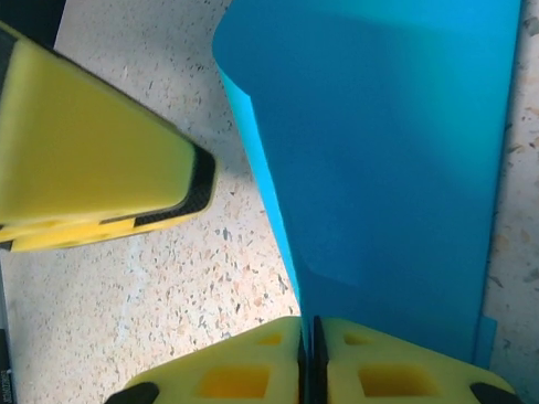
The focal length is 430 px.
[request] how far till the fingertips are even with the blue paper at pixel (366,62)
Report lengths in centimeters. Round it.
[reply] That'd be 5 centimeters.
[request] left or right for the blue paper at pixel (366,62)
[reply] For the blue paper at pixel (366,62), it's right.
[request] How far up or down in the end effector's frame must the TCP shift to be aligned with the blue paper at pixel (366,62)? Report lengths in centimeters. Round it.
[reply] Move the gripper 5 centimeters up.
